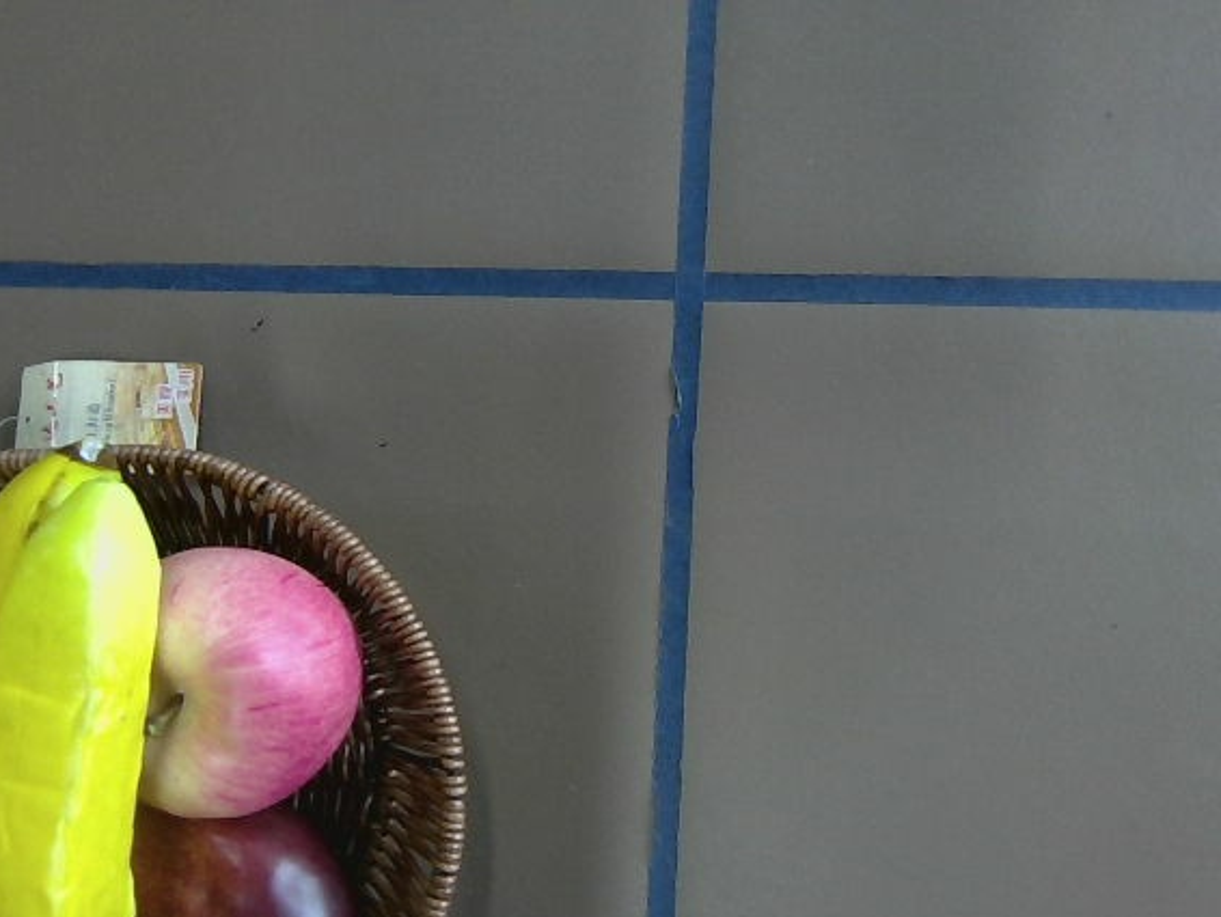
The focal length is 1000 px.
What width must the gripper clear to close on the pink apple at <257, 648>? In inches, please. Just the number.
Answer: 2.3
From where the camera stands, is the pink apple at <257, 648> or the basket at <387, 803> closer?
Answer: pink apple
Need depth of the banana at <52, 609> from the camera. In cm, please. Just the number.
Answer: 25.8
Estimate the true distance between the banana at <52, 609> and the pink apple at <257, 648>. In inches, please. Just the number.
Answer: 2.1
